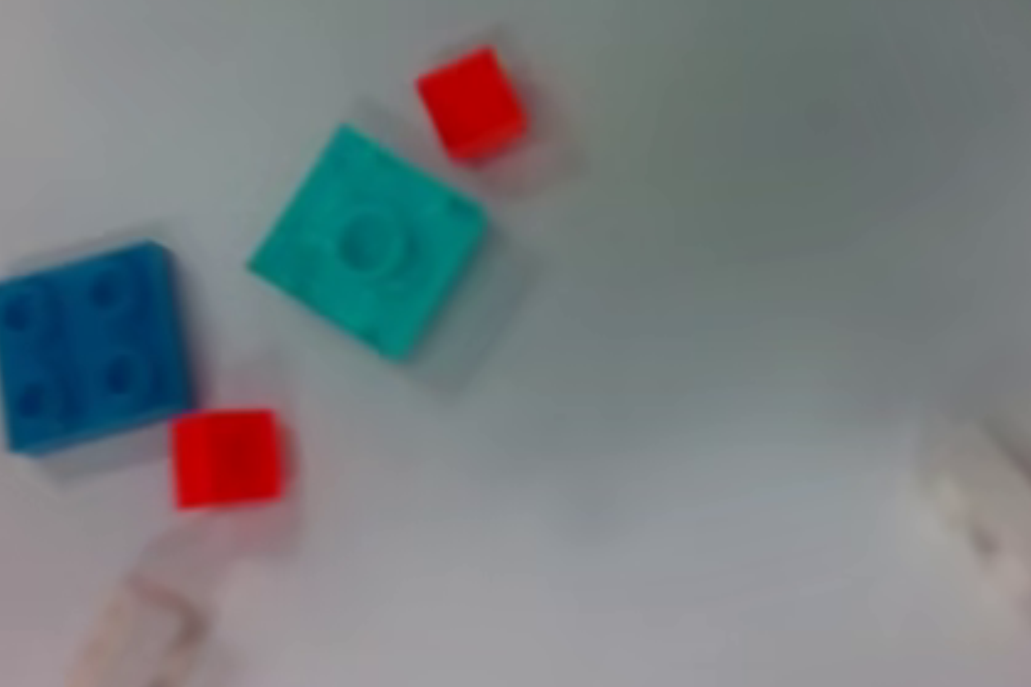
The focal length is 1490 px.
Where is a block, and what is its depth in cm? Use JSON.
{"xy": [375, 242], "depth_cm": 27.0}
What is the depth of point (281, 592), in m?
0.26
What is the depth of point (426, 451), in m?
0.27
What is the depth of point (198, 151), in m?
0.28
